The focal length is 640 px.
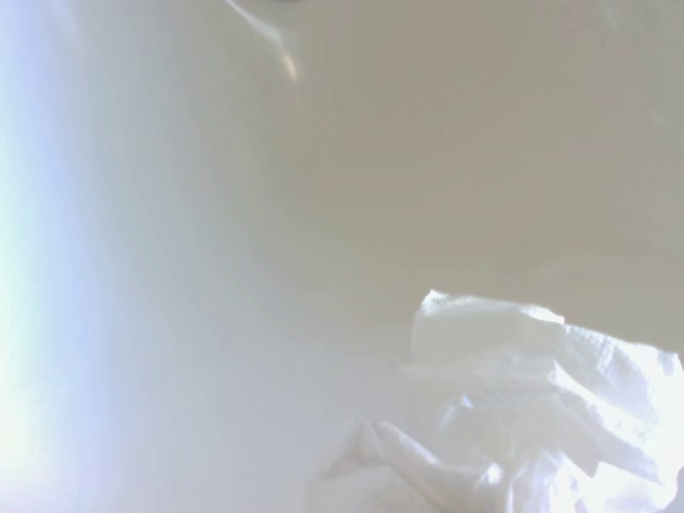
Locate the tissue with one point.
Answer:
[513, 418]

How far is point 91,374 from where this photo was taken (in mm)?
279
